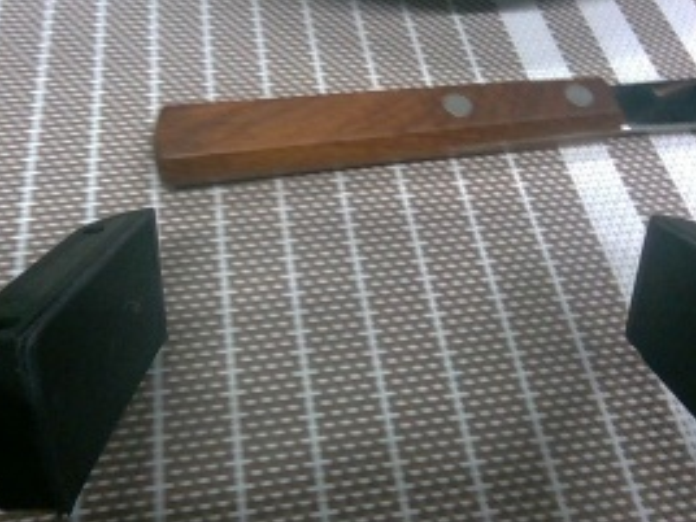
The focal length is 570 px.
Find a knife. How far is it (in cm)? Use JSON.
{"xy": [224, 141], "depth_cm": 11.3}
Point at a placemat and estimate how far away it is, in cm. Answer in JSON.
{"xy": [401, 385], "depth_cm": 10.0}
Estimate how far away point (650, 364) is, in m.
0.101
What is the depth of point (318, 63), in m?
0.137
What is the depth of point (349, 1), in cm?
14.8
